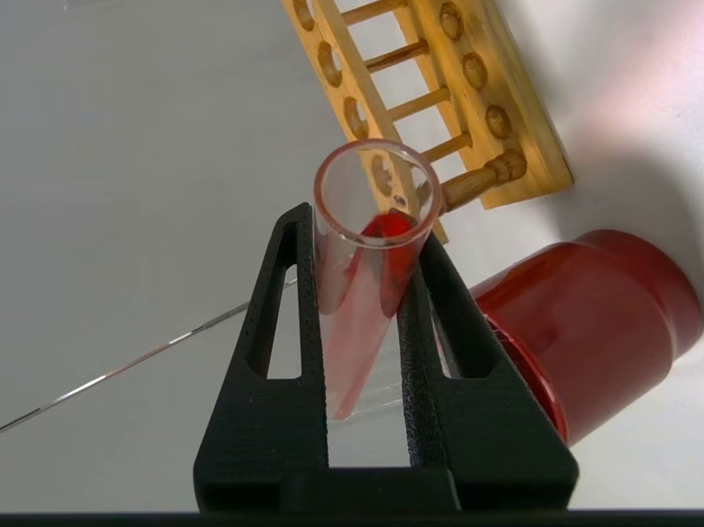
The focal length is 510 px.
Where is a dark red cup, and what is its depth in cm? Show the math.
Position in the image: (597, 315)
Edges: (552, 244), (646, 391)
Size in pixels = sqrt((646 - 552)^2 + (391 - 244)^2) = 174 px
Real size ≈ 7.3 cm
Depth = focal length * real size / size in pixels = 510 * 7.3 / 174 = 21.4 cm
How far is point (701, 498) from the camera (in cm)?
27.3
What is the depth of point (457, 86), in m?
0.279
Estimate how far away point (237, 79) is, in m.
0.434
